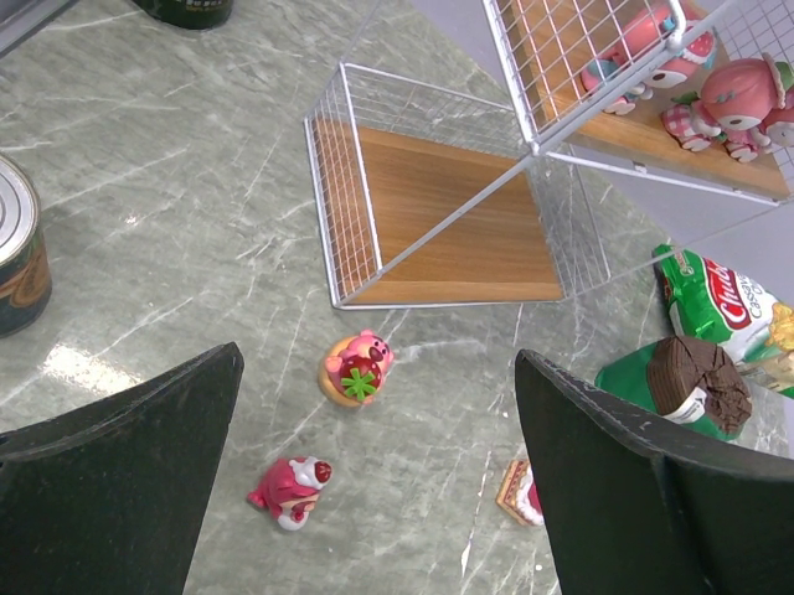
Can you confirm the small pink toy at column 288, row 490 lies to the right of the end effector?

No

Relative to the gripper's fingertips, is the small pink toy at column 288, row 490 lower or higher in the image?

Lower

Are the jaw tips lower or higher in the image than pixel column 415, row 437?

Higher

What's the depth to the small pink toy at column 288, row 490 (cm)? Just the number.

30.9

